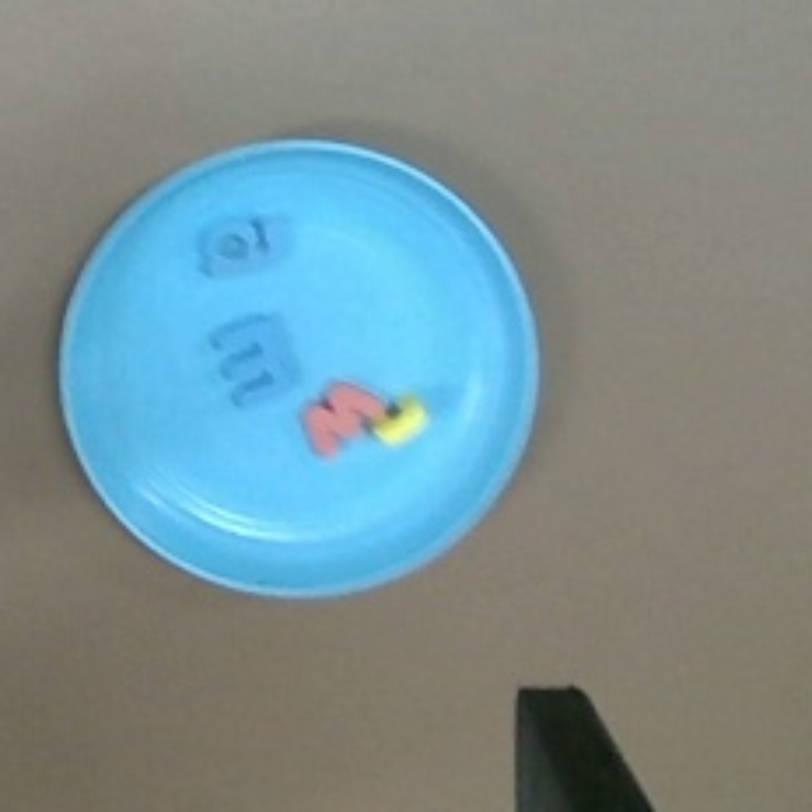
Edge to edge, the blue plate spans 7.8 inches.
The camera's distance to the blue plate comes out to 23.0 inches.
